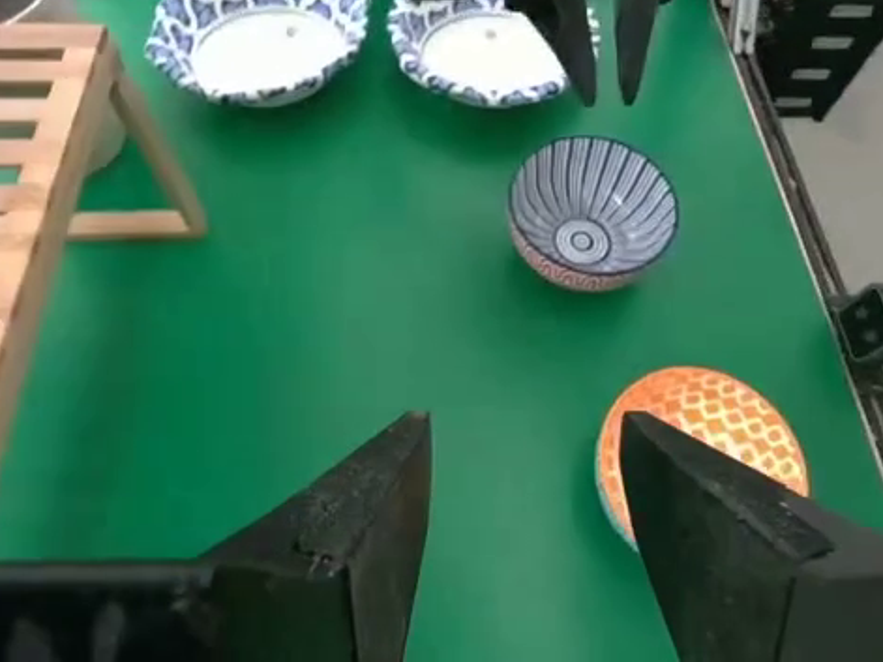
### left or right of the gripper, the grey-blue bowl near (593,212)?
Right

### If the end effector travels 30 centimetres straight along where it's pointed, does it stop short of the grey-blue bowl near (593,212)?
Yes

